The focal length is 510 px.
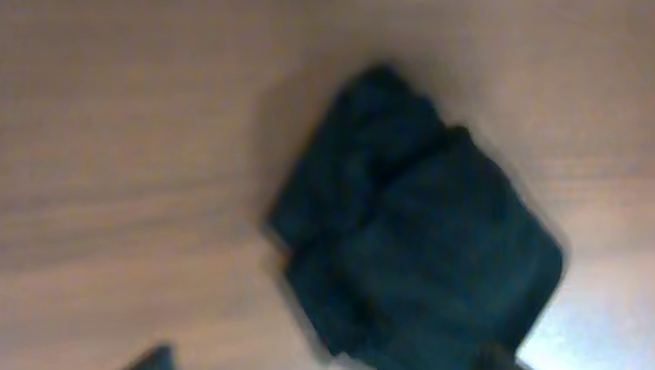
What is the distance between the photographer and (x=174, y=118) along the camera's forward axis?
329mm

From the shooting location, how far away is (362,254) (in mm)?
329

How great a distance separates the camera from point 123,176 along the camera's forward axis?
0.317 meters

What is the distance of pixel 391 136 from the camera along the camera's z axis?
0.343 metres

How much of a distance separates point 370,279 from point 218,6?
0.209 m

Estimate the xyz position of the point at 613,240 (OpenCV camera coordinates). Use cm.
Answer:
(24.9, 4.8, 43.5)

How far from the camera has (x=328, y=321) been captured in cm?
33.6

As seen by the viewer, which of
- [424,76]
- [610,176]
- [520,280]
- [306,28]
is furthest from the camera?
[610,176]

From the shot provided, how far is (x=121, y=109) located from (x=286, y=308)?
169mm

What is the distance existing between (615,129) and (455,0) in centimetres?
18.7

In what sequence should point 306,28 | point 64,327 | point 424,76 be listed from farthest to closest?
1. point 424,76
2. point 306,28
3. point 64,327

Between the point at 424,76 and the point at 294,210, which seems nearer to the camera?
the point at 294,210

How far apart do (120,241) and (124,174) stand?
0.042 meters

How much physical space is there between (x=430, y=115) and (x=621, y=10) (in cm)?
24.5

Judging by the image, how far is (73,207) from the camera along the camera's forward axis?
0.307m

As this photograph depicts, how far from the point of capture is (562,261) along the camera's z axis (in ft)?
1.155

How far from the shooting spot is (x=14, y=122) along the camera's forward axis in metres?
0.301

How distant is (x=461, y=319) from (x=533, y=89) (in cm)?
20.8

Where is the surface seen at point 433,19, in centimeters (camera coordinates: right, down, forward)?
(8.3, -12.9, 39.3)

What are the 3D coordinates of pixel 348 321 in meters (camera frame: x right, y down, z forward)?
(0.014, 0.090, 0.334)

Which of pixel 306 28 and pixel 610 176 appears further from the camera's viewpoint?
pixel 610 176

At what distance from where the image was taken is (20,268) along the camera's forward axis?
29.7 centimetres

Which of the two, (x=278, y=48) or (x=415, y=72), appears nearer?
(x=278, y=48)
